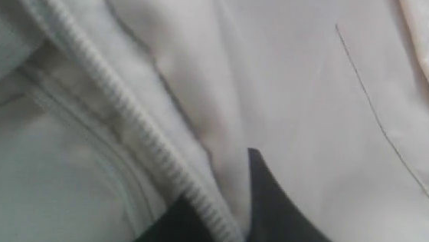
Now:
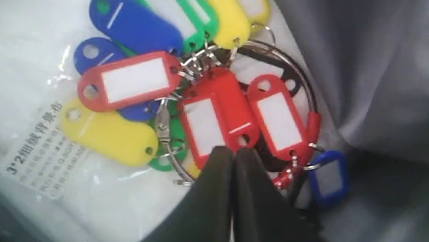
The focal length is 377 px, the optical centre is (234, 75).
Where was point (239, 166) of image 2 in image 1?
on the gripper
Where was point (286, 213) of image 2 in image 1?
on the gripper
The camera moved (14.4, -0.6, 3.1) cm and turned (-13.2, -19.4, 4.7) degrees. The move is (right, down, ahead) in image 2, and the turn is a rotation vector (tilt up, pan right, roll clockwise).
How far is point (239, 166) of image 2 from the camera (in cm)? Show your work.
Same point in image 1: it moves with the camera, so can't triangulate
Estimated depth ≈ 10.1 cm
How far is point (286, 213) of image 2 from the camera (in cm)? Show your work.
Same point in image 1: it moves with the camera, so can't triangulate
Estimated depth ≈ 8.0 cm
